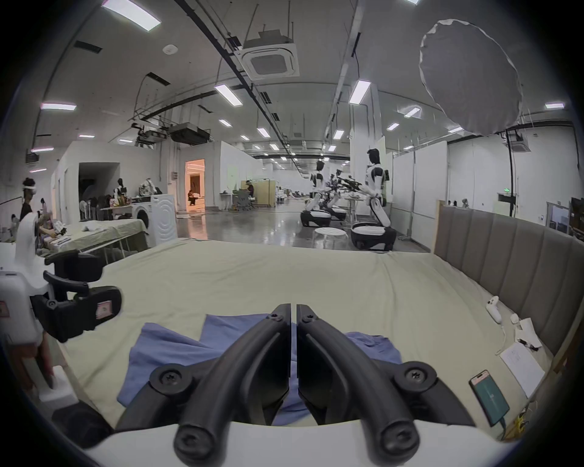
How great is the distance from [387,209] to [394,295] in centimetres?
423.5

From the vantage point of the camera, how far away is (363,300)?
53.3 centimetres

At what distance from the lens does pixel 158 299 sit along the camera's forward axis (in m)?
0.458

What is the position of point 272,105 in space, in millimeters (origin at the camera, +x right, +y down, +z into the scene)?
(-966, -6228, 6927)

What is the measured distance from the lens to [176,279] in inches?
24.07

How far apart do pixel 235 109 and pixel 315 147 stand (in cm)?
466.4

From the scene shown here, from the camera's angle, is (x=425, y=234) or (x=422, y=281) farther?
(x=425, y=234)

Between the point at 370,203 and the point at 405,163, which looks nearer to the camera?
the point at 370,203

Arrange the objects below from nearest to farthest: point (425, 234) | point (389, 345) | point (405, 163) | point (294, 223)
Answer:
point (389, 345)
point (425, 234)
point (405, 163)
point (294, 223)

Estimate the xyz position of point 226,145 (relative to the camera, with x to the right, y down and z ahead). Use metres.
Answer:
(-2.994, -4.039, 6.878)

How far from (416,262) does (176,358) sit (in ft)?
3.760

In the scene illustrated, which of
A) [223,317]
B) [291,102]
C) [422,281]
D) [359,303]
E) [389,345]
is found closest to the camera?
[389,345]

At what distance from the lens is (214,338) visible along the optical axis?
347mm

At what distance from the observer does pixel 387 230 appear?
2.387m

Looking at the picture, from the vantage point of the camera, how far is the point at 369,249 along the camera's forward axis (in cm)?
247.1

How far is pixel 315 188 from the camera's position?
3.930m

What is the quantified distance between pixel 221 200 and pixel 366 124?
6.630 meters

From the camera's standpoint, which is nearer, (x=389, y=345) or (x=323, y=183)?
(x=389, y=345)

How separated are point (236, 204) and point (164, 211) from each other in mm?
4955

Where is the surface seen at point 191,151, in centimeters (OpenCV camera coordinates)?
(-470.2, -386.9, 664.9)

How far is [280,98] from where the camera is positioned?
20.751 feet

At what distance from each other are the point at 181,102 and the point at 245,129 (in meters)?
4.756

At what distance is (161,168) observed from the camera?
6.053m
